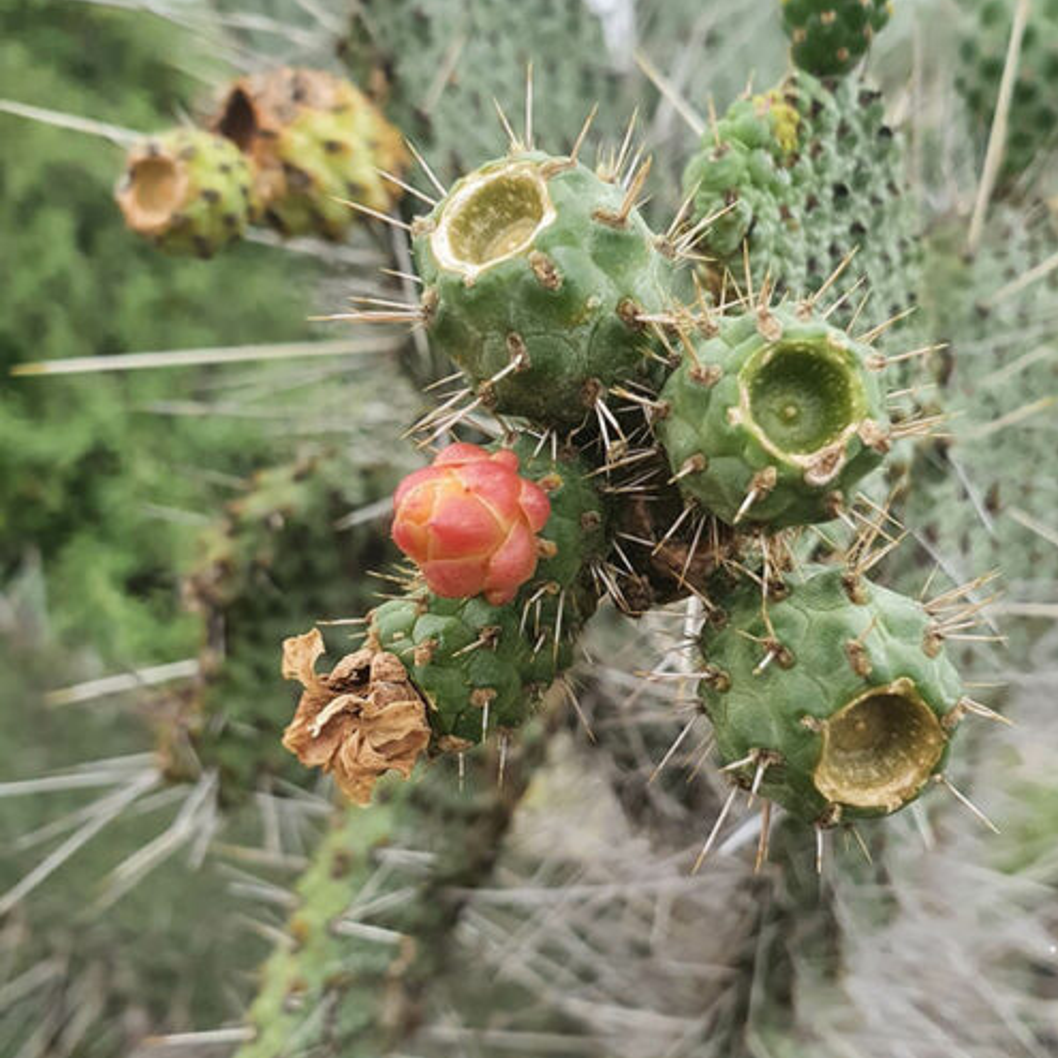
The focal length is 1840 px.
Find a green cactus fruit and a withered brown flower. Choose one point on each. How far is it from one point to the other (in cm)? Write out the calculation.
Green cactus fruit: at (509, 635), depth: about 28.4 cm
Withered brown flower: at (353, 714), depth: about 27.8 cm
Offset across the image: about 2.6 cm
Depth offset = 28.4 - 27.8 = 0.6 cm
Distance = sqrt(offset across the image^2 + depth offset^2) = sqrt(2.6^2 + 0.6^2) = 2.7 cm
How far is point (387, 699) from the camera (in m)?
0.276
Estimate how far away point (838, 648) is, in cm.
28.1
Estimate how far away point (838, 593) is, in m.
0.292
